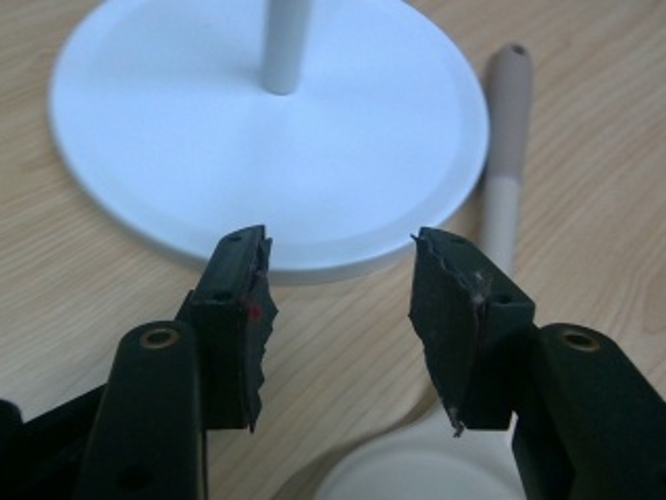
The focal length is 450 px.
Distance of pixel [538, 315] from the lens? No need to be exact. Don't use digits.
one hundred ninety-five millimetres

Quick one: depth of pixel [413, 46]? No need to be exact. Don't use digits.
two hundred fifty-three millimetres

Could you estimate how far the pale blade @ [400, 471] is from the camera? No need to be exact. Don't use digits.
one hundred fifty-one millimetres

Could you estimate how far pixel [598, 96] is from the camera? No need to be exact. Don't use digits.
two hundred seventy-seven millimetres

420 millimetres — is pixel [159, 307] closer than that to the camera? Write 1 for yes and 0 for no.
1

What depth would a depth sensor at the camera report for pixel [369, 219]? No need to be exact. Don't use digits.
one hundred ninety-two millimetres

